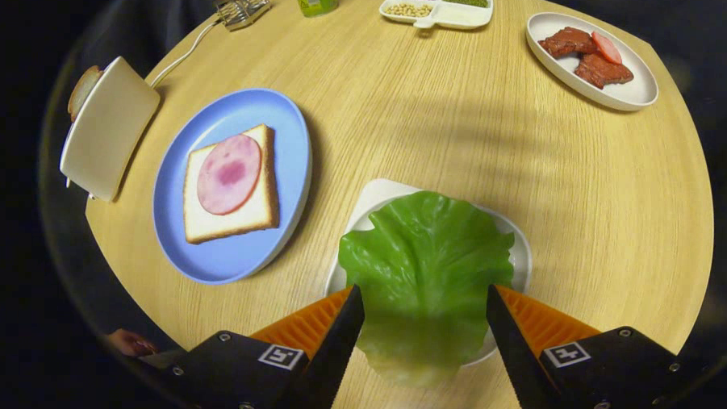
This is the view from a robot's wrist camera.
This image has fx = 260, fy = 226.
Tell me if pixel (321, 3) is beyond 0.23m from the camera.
Yes

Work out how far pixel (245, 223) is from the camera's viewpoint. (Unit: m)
Approx. 0.204m

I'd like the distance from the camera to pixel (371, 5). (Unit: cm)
Approx. 30.5cm

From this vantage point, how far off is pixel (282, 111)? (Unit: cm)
Approx. 22.8cm

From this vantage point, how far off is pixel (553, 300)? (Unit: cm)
Approx. 15.3cm

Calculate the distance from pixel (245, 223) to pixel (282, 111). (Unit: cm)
Approx. 11.9cm

